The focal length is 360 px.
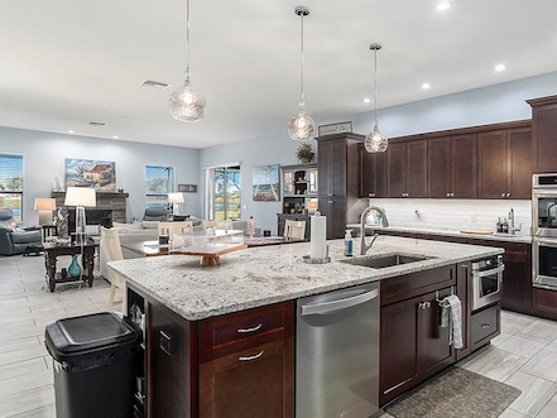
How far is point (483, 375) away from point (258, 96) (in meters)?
5.12

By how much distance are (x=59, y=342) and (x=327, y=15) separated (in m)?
3.19

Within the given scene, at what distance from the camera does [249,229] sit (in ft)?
21.8

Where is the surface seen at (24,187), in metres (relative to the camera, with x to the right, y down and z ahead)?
(-6.54, -0.57, 10.50)

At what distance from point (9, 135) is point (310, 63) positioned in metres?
9.16

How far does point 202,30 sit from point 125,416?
11.1 ft

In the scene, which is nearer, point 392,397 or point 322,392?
point 322,392

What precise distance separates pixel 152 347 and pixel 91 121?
26.8ft

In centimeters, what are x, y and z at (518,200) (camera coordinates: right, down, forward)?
(325, -12, 454)

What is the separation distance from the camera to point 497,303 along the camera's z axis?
3.25 meters

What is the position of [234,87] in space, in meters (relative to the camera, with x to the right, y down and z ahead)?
(-0.65, -1.88, 5.74)

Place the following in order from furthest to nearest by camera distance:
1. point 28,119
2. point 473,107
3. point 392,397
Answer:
1. point 28,119
2. point 473,107
3. point 392,397

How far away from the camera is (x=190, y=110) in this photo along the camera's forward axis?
307 cm

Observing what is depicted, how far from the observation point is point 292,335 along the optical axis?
6.07ft

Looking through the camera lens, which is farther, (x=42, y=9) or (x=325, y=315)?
(x=42, y=9)

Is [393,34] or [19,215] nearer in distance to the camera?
[393,34]

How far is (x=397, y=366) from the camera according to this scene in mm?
2384

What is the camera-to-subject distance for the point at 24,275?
7040 millimetres

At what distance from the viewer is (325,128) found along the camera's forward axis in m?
7.87

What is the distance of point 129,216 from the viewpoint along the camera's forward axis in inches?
467

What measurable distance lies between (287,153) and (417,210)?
3949mm

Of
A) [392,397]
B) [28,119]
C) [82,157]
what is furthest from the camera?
[82,157]

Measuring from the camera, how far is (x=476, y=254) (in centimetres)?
296
